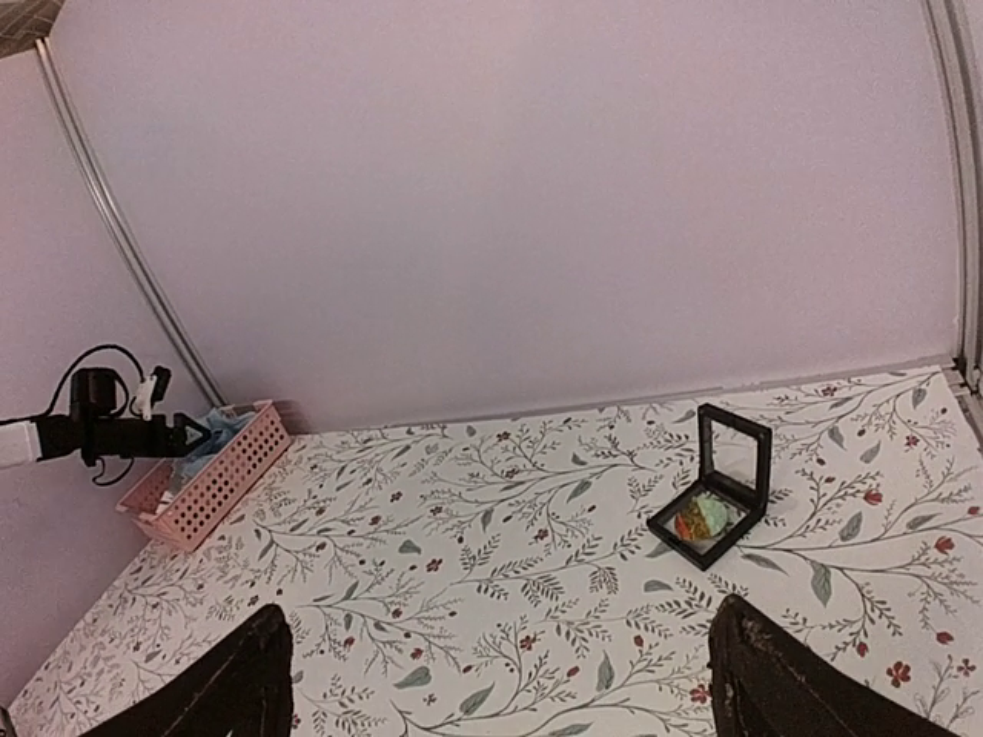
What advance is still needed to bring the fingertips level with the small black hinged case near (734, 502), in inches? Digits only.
9.2
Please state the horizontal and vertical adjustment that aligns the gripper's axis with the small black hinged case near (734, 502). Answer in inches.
right: 7.5; down: 6.8
